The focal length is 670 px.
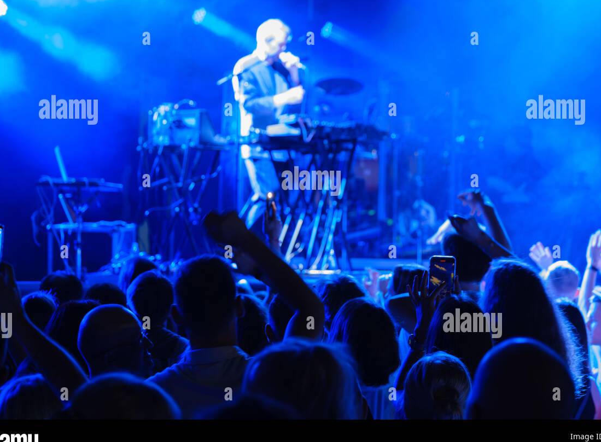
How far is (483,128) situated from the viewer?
8627mm

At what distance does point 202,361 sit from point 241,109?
5.19m

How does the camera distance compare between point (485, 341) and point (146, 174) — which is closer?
point (485, 341)

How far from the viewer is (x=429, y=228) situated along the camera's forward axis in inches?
337

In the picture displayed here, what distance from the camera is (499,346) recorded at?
53.7 inches

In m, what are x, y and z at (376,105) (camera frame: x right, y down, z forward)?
(1.02, -1.55, 8.91)

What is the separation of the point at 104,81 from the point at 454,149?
14.4 feet

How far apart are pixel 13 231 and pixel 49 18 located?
239cm

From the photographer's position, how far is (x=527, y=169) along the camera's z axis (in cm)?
839

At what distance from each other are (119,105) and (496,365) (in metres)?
7.26

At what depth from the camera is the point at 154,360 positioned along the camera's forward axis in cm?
245

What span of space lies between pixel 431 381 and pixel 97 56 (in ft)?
22.9

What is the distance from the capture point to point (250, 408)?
1038 mm

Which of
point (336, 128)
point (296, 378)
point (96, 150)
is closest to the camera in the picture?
point (296, 378)

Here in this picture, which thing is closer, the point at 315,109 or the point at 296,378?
the point at 296,378

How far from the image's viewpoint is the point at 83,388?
1.26 meters

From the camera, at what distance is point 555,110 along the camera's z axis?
8.09m

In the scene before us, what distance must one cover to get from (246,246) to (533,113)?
702cm

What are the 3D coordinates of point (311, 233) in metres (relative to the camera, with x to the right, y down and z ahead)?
(0.12, 0.13, 7.24)

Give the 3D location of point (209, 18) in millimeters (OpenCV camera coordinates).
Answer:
(-1119, -2499, 8225)

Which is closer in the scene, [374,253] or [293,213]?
[293,213]

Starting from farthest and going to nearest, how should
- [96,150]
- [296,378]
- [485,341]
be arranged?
[96,150] > [485,341] > [296,378]

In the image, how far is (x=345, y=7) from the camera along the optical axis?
8886 mm
